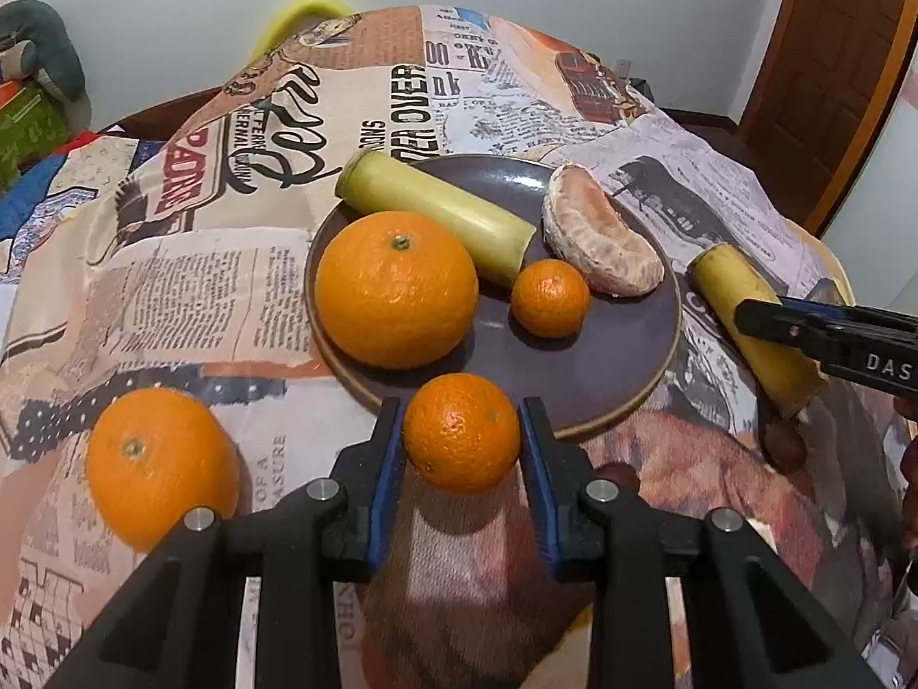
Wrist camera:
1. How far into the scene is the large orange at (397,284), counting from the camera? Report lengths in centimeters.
14.8 cm
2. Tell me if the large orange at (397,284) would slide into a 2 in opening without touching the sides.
No
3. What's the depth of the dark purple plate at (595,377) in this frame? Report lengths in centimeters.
18.1 cm
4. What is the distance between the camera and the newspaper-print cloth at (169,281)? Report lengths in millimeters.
188 mm
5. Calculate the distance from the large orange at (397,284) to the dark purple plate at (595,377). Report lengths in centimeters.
9.7 cm
